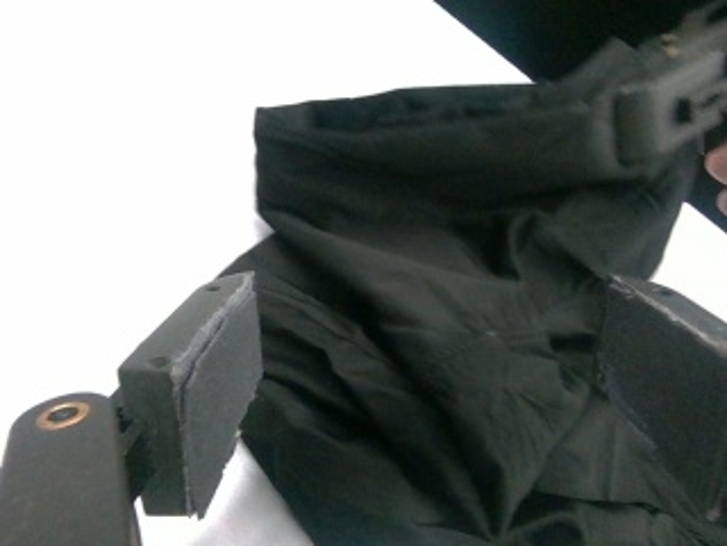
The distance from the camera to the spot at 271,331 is six inches.
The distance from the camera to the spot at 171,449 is three inches.
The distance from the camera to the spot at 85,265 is six inches.
